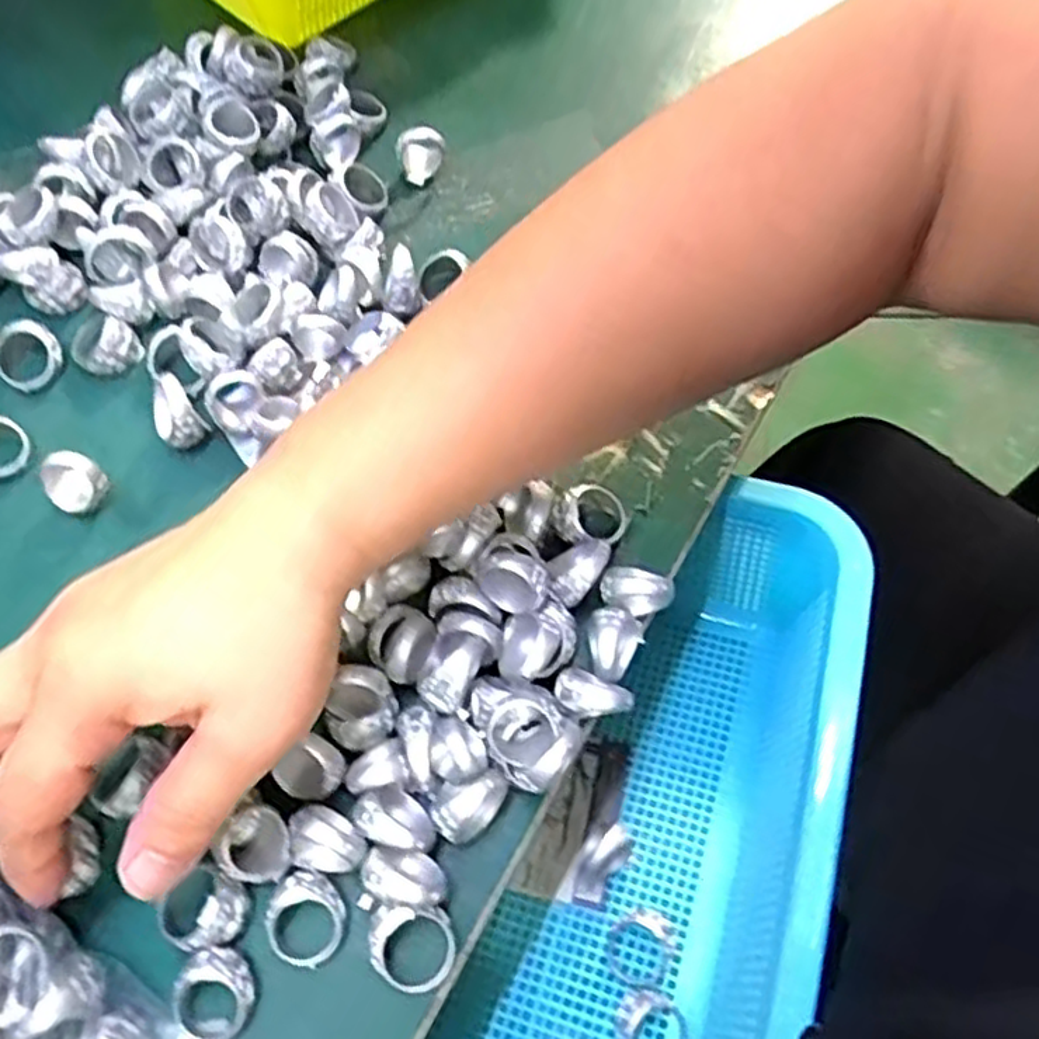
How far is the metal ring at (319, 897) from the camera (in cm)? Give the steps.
Edges: (305, 871), (306, 969)
Actual span ≈ 2.9 cm
Span in the image = sqrt((306 - 305)^2 + (969 - 871)^2) = 98 px
Focal length ≈ 880 px
Depth = focal length * actual span / span in the image = 880 * 2.9 / 98 = 26.0 cm
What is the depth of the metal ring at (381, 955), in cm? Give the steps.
Edges: (412, 907), (412, 995)
Actual span ≈ 2.6 cm
Span in the image = 995 - 907 = 88 px
Depth = focal length * actual span / span in the image = 880 * 2.6 / 88 = 26.0 cm
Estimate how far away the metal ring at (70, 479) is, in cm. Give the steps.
Edges: (41, 482), (109, 482)
Actual span ≈ 2.5 cm
Span in the image = 109 - 41 = 68 px
Depth = focal length * actual span / span in the image = 880 * 2.5 / 68 = 32.4 cm
